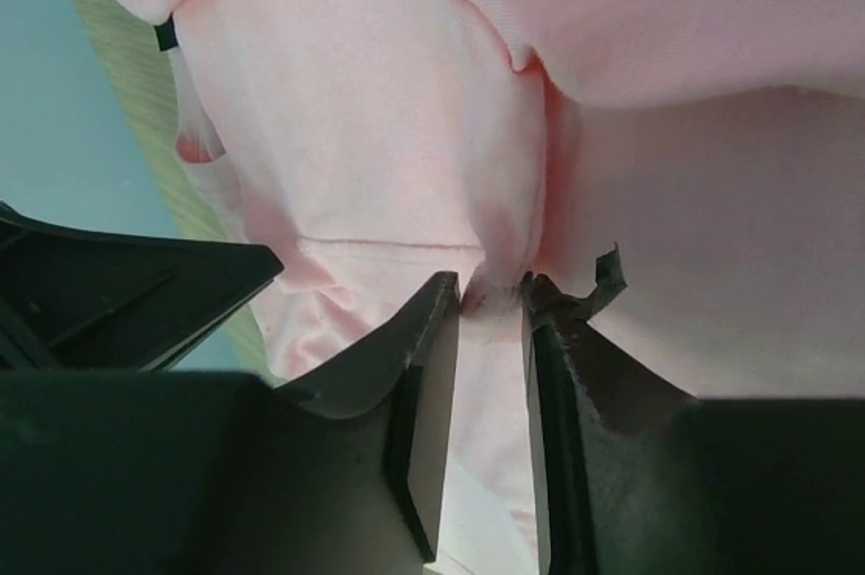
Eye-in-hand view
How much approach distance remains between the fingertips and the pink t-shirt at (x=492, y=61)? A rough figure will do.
~2 centimeters
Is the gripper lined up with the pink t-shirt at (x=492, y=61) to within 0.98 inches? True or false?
false
